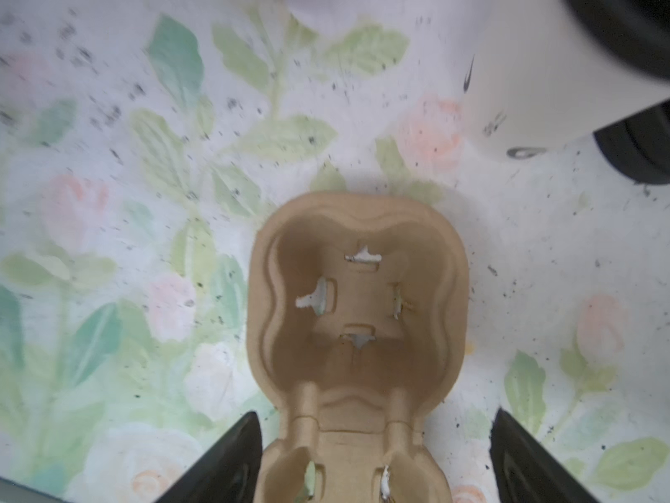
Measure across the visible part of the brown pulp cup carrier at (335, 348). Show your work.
Physical span ≈ 10.5 cm
Edges: (247, 345), (463, 354)
Apparent span = sqrt((463 - 247)^2 + (354 - 345)^2) = 216 px
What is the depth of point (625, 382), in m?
0.184
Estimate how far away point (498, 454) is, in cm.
8.6
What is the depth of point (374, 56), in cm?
17.4
